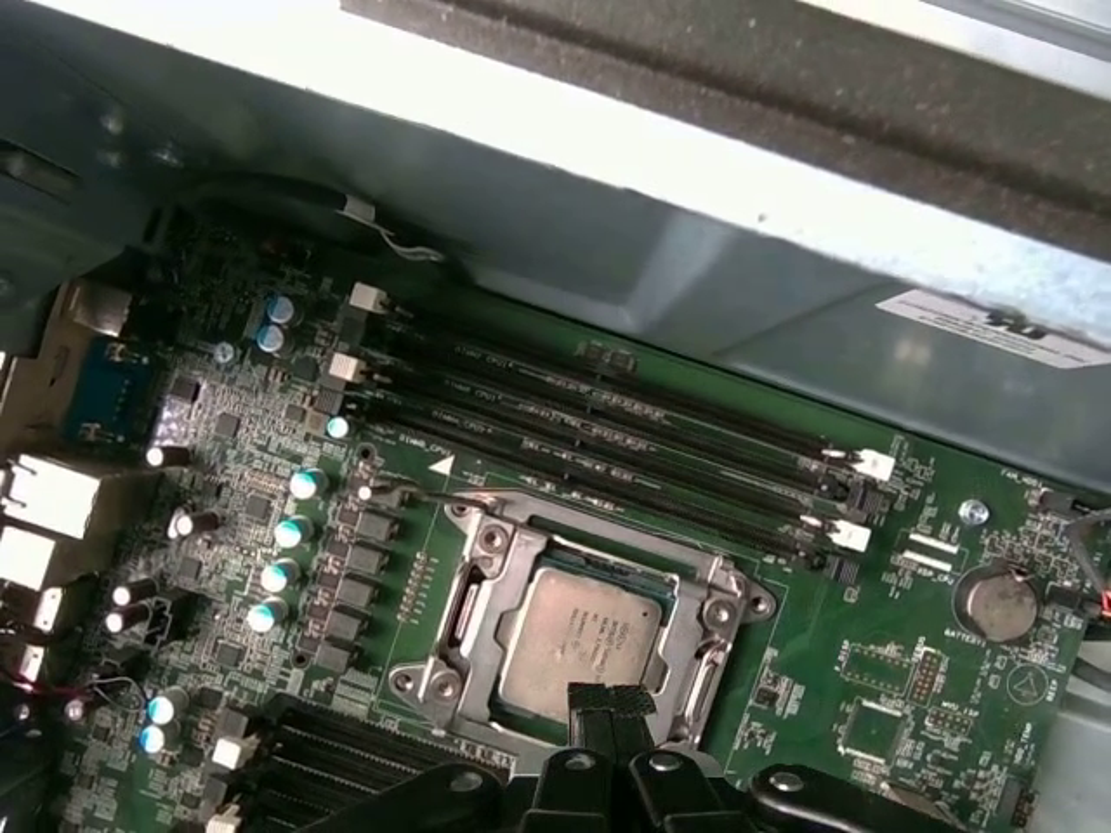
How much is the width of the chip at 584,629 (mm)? Best guess: 39 mm.
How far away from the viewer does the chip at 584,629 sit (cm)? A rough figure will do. 20 cm.
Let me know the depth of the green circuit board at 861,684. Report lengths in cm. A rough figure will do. 21 cm, roughly.
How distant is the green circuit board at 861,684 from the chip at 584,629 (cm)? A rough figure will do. My estimate is 9 cm.
